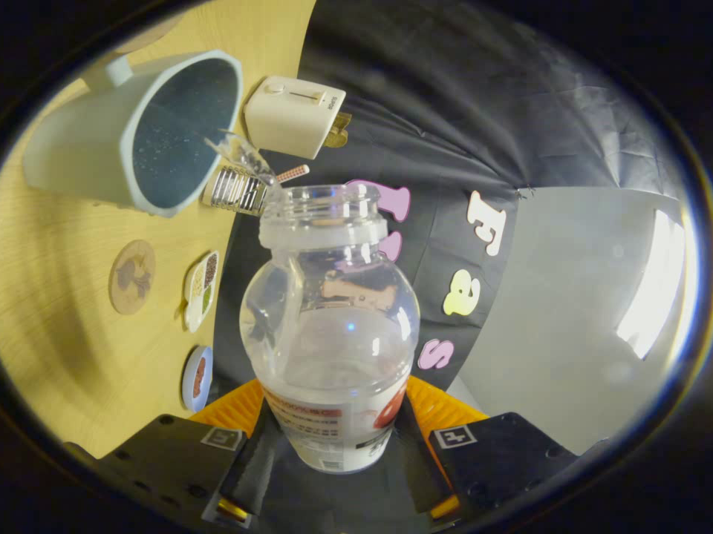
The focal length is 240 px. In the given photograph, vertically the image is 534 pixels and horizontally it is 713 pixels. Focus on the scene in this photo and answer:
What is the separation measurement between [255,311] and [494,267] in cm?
145.1

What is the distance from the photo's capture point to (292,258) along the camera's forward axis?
7.6cm

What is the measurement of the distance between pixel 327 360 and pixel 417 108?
104.2 cm

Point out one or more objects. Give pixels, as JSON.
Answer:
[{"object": "black cloth wall", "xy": [455, 96]}, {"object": "light wooden table", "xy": [47, 312]}]

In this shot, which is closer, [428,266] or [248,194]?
[248,194]

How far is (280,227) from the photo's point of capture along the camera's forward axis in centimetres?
7.3

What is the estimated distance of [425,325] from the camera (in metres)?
1.100

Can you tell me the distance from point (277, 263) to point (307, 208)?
0.024 meters

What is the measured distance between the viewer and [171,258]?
9.82 inches

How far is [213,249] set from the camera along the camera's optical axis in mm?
438

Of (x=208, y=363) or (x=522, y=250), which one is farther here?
(x=522, y=250)

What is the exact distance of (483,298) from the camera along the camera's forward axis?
1266 mm

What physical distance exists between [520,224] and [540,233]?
0.163m

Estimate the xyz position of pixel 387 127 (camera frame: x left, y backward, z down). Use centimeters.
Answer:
(-13.8, -85.5, -67.1)

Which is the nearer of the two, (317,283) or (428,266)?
(317,283)

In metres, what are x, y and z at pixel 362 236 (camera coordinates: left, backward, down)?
(-0.002, -0.075, -0.011)

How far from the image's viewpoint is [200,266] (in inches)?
13.28

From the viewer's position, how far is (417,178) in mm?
953
